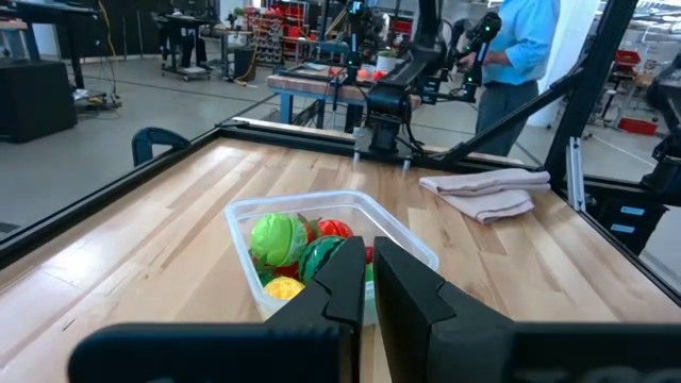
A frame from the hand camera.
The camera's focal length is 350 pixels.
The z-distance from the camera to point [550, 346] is 3.5 cm.
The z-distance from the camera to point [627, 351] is 3.5 cm.
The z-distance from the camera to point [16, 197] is 205.8 cm.
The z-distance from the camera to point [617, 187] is 71.9 cm.
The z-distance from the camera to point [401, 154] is 74.3 cm.
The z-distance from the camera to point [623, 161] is 350.8 cm.
